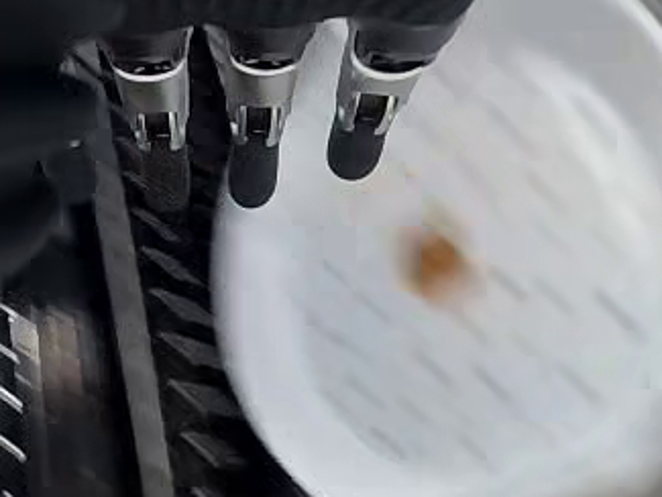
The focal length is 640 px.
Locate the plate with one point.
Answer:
[469,302]

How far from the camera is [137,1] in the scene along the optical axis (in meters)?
0.072

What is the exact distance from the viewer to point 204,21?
3.24 inches

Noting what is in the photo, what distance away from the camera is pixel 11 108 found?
0.050 metres

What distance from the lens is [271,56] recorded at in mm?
126

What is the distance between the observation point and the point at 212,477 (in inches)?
6.45

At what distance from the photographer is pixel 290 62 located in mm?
130

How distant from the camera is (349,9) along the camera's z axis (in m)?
0.088

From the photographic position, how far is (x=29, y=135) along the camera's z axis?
0.177 feet
